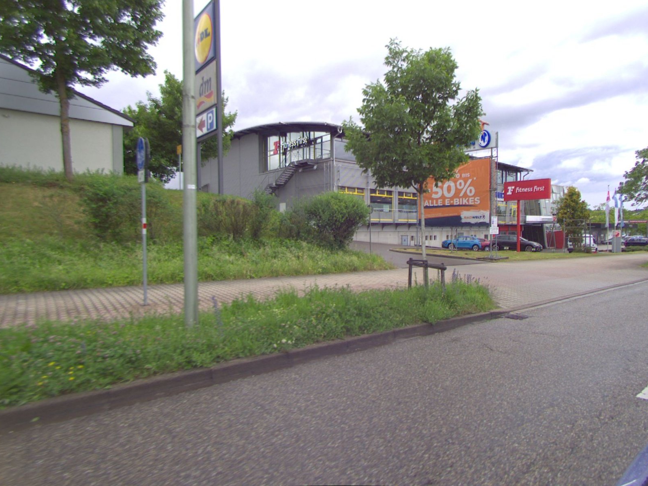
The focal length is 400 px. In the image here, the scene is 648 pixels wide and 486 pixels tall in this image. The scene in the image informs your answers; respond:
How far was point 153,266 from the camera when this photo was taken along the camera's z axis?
10.8 m

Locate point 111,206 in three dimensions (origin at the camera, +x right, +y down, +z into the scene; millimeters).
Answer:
(-6398, -1069, 12460)

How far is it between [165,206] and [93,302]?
607cm

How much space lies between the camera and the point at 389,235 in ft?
131

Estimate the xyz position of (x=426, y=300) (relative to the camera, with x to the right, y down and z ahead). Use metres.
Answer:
(1.95, 1.04, 7.52)

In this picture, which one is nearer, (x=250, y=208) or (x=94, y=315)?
(x=94, y=315)

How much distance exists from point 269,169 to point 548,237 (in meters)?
47.9

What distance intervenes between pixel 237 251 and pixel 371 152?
7733 millimetres

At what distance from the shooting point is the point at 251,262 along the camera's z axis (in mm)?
12874

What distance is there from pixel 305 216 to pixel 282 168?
22567 mm

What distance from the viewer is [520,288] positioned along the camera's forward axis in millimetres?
11555

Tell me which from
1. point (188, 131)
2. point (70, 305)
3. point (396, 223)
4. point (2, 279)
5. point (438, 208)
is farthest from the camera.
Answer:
point (396, 223)

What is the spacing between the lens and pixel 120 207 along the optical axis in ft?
42.1

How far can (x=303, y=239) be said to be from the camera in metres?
16.9

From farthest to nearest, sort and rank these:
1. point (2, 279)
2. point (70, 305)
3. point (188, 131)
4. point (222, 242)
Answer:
point (222, 242) > point (2, 279) > point (70, 305) > point (188, 131)

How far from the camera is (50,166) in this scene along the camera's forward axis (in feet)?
64.8

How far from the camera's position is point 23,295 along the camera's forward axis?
8.44m

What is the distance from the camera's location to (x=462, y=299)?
27.1 ft

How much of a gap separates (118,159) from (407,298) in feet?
97.8

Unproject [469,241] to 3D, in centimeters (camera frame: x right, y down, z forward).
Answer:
(1559, -18, 4232)

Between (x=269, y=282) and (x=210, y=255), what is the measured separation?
3207 mm

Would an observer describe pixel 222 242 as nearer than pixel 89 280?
No
